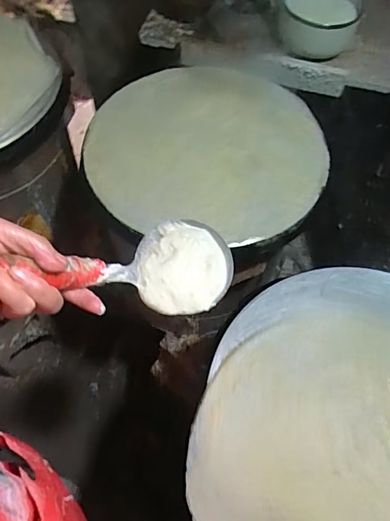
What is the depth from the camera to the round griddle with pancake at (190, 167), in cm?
72.3
